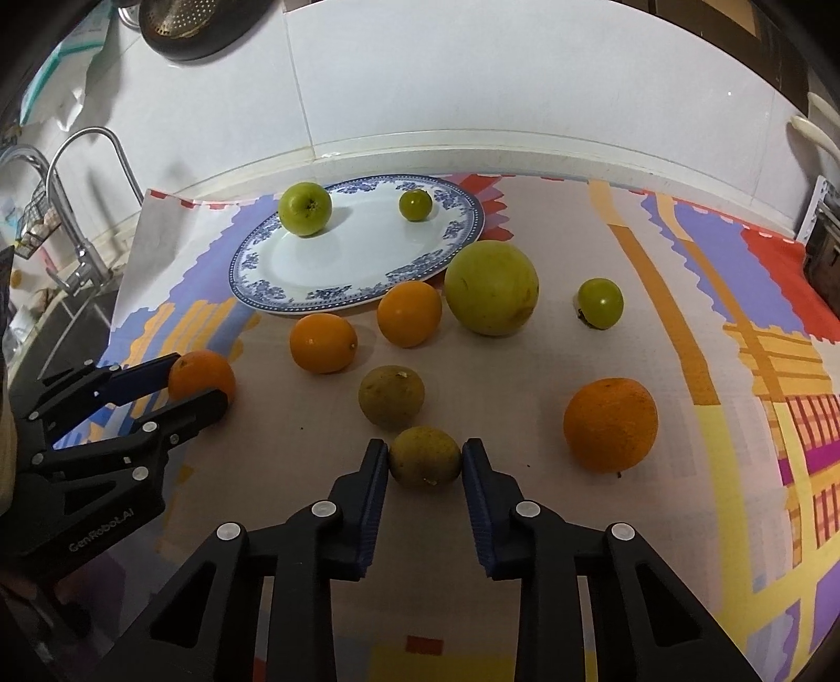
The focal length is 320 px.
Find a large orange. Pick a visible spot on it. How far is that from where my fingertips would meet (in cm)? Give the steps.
Where the fingertips would meet: at (427, 449), depth ≈ 12.9 cm
Large orange: at (322, 339), depth ≈ 15.2 cm
Ahead = object depth - fingertip depth = 15.2 - 12.9 = 2.3 cm
Right of the fingertips ≈ -5.1 cm
Down from the fingertips ≈ -4.7 cm
Total distance = sqrt(ahead^2 + right^2 + down^2) = sqrt(2.3^2 + (-5.1)^2 + (-4.7)^2) = 7.3 cm
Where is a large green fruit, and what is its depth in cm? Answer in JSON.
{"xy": [491, 285], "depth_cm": 14.5}
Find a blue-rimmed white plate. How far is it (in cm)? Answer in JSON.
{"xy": [368, 249], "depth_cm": 23.6}
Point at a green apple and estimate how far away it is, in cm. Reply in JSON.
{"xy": [304, 209], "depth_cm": 23.9}
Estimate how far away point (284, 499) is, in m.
0.126
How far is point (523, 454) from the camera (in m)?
0.131
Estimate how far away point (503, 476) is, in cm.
9.5
